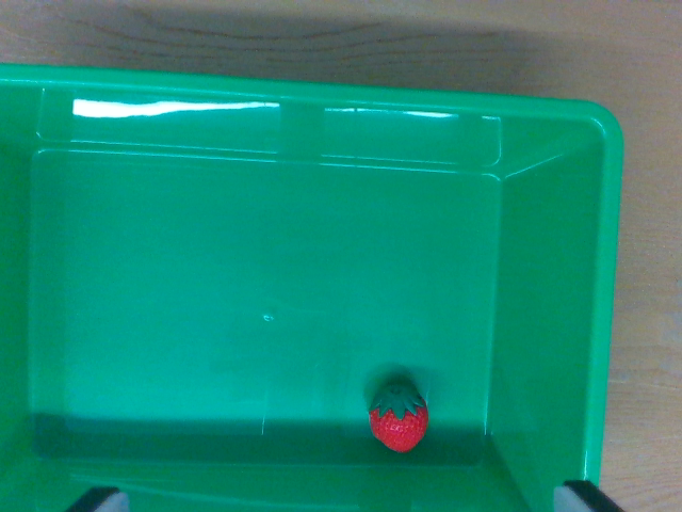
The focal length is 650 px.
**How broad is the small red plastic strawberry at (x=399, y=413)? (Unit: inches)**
1.0 in

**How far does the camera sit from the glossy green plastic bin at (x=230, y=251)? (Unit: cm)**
28.2 cm

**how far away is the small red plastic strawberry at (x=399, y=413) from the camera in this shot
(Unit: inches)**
10.8 in

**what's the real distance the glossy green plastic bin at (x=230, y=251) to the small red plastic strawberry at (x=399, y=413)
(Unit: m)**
0.100 m

